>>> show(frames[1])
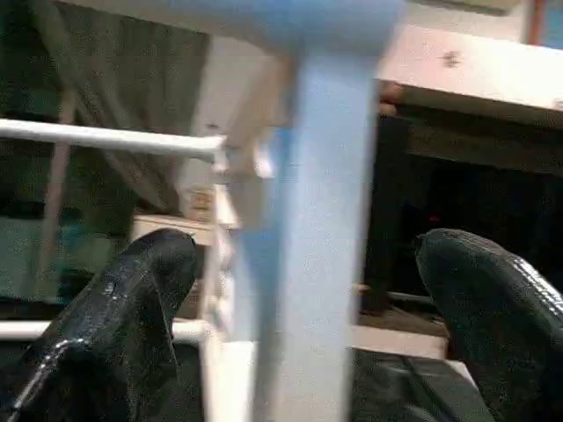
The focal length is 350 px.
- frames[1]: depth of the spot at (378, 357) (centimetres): 64
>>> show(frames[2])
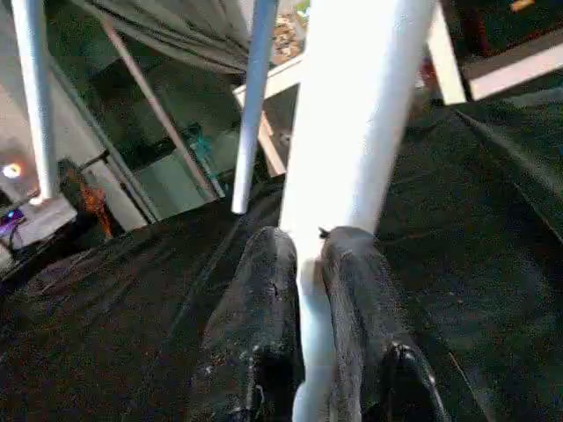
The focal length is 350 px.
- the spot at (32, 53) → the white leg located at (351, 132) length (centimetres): 22
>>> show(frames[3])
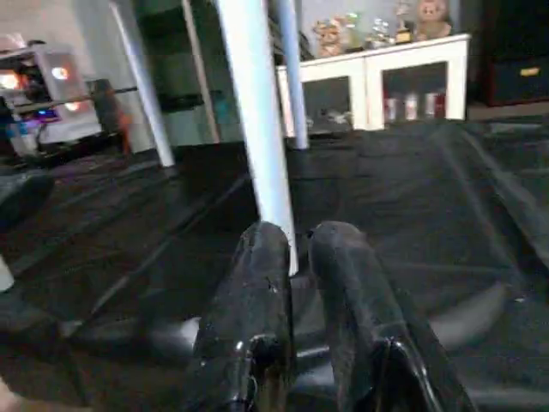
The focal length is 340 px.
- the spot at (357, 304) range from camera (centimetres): 8
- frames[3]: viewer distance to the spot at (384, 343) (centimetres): 7
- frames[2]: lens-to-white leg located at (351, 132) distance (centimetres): 11
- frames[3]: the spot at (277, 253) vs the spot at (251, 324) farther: spot at (277, 253)
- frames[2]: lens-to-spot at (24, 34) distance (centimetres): 21
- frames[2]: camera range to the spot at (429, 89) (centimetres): 106
